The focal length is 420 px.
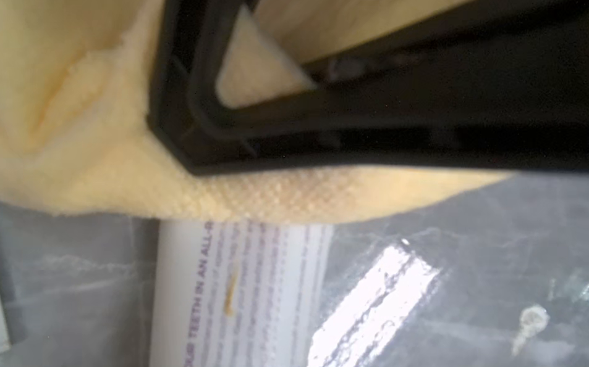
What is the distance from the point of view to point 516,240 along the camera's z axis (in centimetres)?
12.7

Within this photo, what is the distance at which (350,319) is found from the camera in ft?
0.354

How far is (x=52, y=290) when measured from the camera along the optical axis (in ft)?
0.277

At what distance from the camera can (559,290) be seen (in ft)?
0.424

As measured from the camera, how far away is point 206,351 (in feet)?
0.240

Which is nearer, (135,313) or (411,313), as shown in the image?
(135,313)

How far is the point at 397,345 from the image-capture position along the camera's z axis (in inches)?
4.38

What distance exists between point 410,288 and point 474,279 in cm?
1.9

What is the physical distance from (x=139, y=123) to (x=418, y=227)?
78mm

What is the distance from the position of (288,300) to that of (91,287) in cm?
4.7

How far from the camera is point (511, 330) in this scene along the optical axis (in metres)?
0.123

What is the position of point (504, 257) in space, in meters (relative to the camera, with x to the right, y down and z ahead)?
(0.055, 0.020, 0.125)

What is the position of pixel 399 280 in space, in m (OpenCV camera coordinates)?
(0.026, 0.024, 0.114)

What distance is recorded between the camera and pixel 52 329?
0.083 m

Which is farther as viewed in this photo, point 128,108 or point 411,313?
point 411,313

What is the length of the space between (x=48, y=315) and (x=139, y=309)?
0.021m

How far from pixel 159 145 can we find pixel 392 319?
2.90 inches

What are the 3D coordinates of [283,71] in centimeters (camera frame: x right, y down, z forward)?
(-0.2, -1.6, 6.8)

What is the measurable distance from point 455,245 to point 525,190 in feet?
0.084

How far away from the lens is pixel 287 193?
7.6 centimetres
